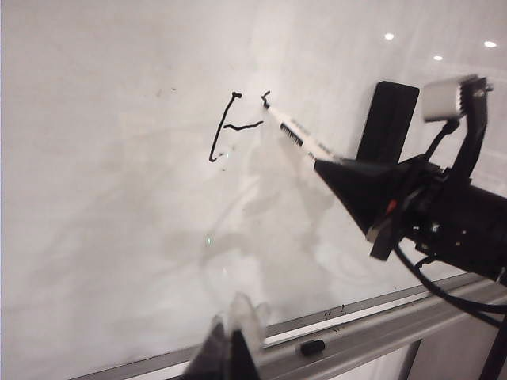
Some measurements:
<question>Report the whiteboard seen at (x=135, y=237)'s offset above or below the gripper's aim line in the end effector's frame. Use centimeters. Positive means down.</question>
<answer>11.1</answer>
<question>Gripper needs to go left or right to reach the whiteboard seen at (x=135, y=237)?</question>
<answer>left</answer>
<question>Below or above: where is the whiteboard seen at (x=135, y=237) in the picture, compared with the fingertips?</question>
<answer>above</answer>
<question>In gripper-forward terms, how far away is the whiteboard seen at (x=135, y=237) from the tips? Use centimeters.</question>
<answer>19.3</answer>
